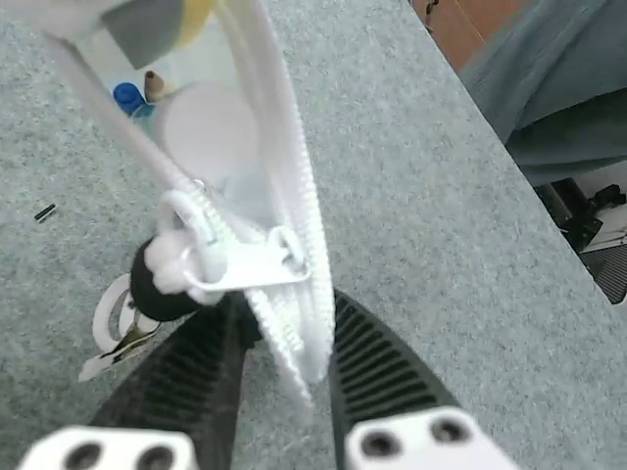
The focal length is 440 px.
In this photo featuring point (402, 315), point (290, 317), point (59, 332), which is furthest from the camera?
point (402, 315)

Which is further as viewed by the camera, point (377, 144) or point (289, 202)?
point (377, 144)

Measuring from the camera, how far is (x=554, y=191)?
144.3 cm

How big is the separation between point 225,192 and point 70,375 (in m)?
0.178

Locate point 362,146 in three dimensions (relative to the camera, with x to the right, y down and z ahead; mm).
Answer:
(47, -69, 369)

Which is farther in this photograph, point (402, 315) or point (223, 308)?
point (402, 315)

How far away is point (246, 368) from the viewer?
0.276m

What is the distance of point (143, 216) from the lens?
0.898 ft

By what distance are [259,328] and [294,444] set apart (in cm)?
19.0

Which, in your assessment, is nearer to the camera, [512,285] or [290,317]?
[290,317]

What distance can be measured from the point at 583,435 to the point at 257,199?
41.2 cm

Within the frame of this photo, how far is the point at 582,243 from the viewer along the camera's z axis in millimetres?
1334

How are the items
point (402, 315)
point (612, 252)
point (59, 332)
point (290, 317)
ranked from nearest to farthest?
point (290, 317), point (59, 332), point (402, 315), point (612, 252)

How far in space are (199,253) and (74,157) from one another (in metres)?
0.205

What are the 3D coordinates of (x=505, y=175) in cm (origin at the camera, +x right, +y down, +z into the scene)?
(19.5, -5.3, 44.0)

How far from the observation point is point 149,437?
75 millimetres

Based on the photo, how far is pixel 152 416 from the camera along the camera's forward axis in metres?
0.084

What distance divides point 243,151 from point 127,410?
0.067 m

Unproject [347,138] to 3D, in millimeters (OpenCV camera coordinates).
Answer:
(33, -75, 363)

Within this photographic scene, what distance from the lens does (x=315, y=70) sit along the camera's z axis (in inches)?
14.53

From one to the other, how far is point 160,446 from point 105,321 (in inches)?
7.75

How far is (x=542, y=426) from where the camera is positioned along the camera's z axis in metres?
0.367

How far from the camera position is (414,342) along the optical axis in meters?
0.336
